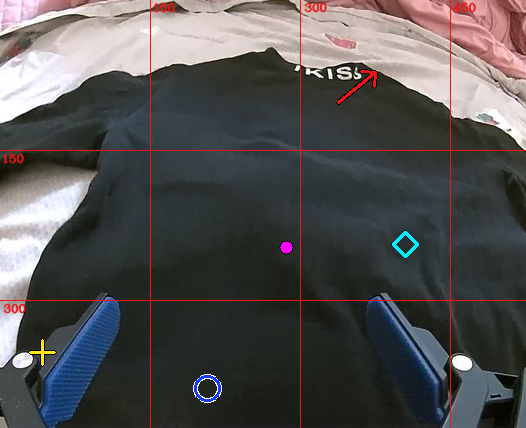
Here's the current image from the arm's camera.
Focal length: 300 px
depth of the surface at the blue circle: 123 mm
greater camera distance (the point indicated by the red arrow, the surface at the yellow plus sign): the point indicated by the red arrow
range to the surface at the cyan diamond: 186 mm
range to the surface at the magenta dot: 176 mm
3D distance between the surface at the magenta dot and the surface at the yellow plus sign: 137 mm
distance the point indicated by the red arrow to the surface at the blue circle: 402 mm
